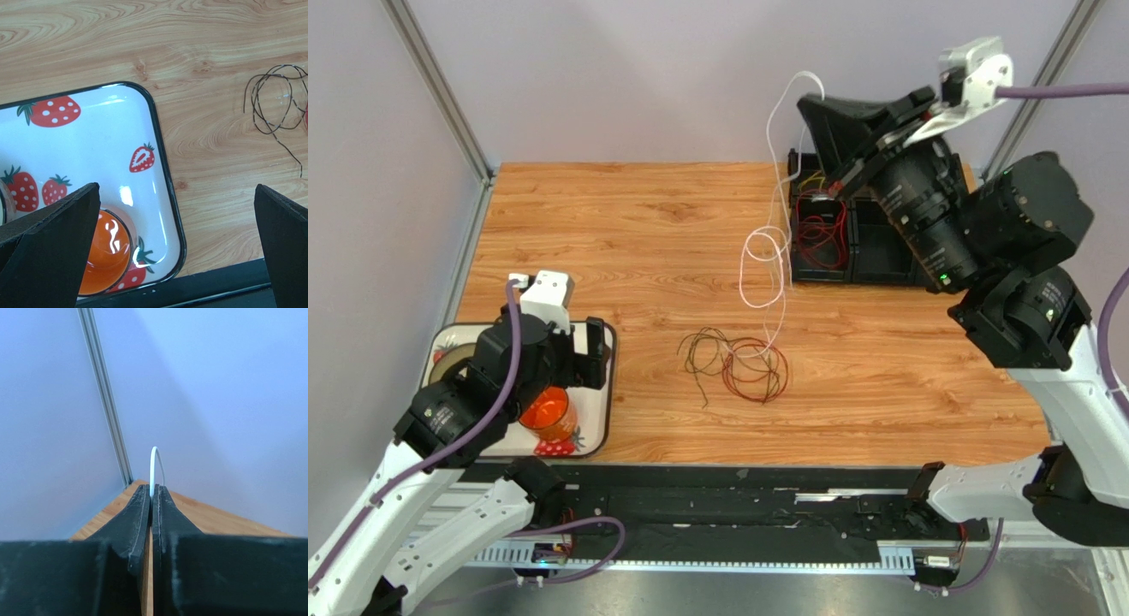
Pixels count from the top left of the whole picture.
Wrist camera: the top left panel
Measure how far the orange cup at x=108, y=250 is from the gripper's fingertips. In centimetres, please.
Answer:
20.1
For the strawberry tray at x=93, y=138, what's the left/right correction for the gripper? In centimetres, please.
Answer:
left 11.5
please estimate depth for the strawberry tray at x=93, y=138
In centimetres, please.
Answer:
37.2
